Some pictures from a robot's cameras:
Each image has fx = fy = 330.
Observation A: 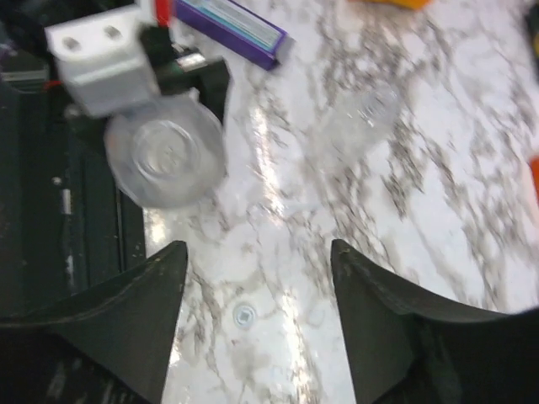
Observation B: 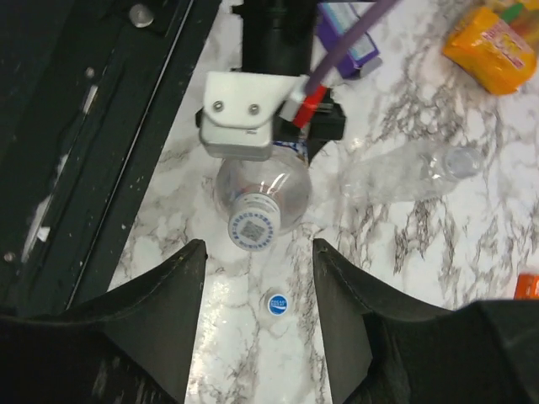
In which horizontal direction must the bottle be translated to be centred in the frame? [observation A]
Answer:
Right
